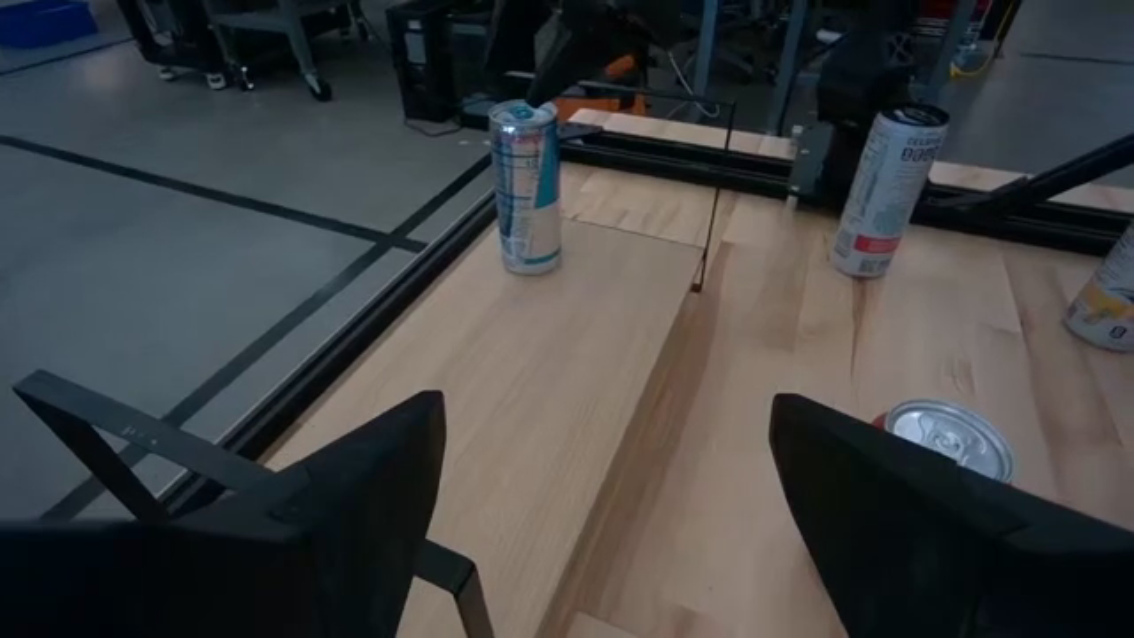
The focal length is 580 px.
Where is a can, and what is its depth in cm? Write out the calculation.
Location: (908, 132)
Edges: (855, 275), (917, 106)
Apparent span = √((917 − 855)² + (275 − 106)²) = 180 px
True span ≈ 15.8 cm
Depth = focal length × true span ÷ apparent span = 580 × 15.8 ÷ 180 = 50.9 cm
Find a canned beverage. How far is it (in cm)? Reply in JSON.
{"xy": [943, 426], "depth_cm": 27.3}
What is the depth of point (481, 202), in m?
0.647
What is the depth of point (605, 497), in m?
0.356
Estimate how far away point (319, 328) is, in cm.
187.5
